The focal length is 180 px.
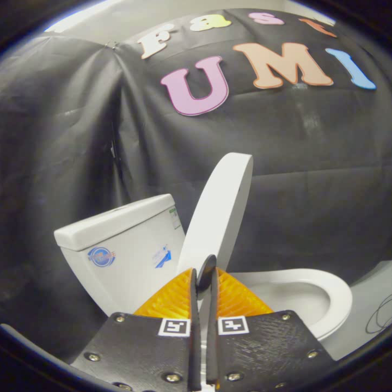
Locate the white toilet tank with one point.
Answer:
[123, 245]

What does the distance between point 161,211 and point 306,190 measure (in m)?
0.497

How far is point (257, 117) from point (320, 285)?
0.656 metres

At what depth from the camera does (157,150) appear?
30.47 inches

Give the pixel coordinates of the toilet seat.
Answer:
[319, 297]

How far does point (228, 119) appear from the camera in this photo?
0.633 m

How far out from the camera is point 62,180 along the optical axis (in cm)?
49.0

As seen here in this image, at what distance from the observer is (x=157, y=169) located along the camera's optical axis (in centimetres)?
78.4

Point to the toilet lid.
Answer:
(216,218)

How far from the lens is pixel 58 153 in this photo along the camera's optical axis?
0.486 metres

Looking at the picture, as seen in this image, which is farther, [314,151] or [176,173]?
[176,173]

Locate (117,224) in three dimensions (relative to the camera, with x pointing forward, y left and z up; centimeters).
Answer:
(30.5, 14.6, -5.8)

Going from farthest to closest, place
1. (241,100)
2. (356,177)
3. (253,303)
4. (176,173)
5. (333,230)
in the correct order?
(176,173), (241,100), (333,230), (356,177), (253,303)

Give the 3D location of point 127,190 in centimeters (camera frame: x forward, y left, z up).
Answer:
(73.7, 29.9, 3.0)

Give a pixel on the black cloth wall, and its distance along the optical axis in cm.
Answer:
(314, 180), 53.4 cm

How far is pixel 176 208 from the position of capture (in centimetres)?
79.9

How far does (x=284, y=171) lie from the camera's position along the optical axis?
0.579m

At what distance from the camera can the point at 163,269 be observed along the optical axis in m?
0.392

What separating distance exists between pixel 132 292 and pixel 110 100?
906mm

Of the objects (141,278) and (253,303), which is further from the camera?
(141,278)

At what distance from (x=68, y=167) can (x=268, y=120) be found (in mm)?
750
